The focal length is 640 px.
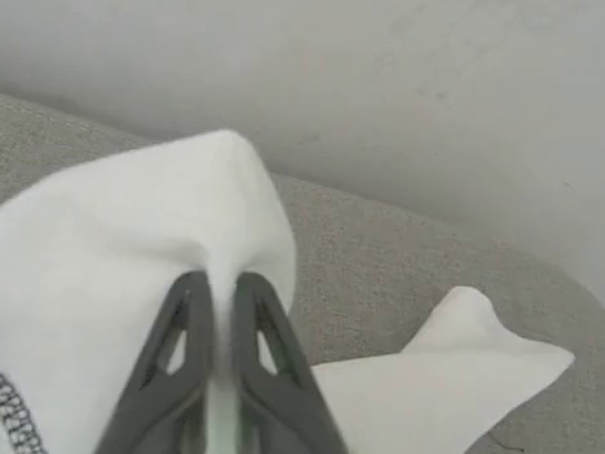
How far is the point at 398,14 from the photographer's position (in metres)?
0.310

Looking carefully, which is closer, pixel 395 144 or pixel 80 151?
pixel 80 151

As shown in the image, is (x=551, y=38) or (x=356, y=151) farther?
(x=356, y=151)

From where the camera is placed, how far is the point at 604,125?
37.7 centimetres

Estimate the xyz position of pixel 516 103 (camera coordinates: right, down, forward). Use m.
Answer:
(0.115, -0.068, 0.364)

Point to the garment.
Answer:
[123, 263]

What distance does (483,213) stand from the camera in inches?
18.40

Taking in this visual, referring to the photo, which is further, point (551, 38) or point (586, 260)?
point (586, 260)

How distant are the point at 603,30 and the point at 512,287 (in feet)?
0.433

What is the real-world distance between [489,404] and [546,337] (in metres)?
0.087

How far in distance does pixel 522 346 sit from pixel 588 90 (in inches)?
5.97

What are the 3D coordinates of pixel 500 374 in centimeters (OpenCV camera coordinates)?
(7.6, 5.8, 26.2)

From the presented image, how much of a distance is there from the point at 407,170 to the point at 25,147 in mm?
253

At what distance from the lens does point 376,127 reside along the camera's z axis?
0.390 metres

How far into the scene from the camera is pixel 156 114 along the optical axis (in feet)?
1.264

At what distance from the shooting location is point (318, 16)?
31.1 centimetres

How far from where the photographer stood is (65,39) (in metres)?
0.331

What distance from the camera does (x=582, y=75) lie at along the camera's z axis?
0.344 m
